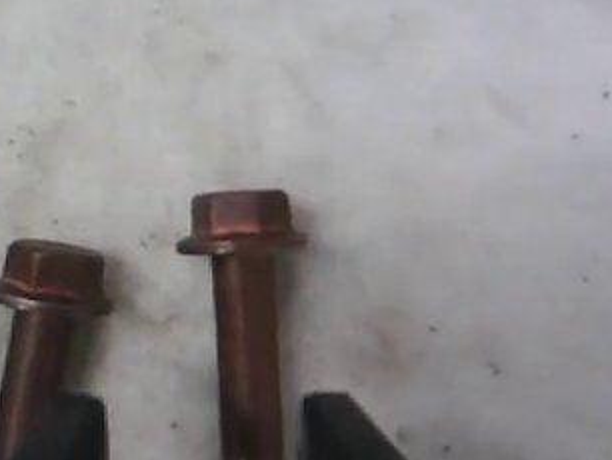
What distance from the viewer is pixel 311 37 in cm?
16.2

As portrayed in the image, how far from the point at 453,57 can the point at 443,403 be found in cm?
5.5

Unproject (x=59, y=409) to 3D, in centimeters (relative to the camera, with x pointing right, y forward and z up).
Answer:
(-2.7, 10.7, -2.0)

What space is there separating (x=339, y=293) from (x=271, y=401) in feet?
0.070

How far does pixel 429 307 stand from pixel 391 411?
0.057ft

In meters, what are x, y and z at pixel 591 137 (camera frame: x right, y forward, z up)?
(0.045, 0.161, 0.015)

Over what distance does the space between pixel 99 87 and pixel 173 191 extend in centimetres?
2.2

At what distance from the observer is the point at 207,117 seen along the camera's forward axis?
161mm

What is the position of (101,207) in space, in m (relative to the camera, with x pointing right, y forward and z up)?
(-0.034, 0.160, 0.004)

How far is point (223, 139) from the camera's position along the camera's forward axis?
161 mm

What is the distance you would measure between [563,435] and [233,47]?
81 millimetres

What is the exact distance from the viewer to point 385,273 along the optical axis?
160 mm

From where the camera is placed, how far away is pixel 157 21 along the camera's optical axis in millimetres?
162

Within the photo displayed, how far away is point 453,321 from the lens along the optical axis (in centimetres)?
15.9

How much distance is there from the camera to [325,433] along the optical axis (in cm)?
10.5

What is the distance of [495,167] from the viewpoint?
161 mm

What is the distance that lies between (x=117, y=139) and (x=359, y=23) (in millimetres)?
44

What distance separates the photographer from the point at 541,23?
0.532ft
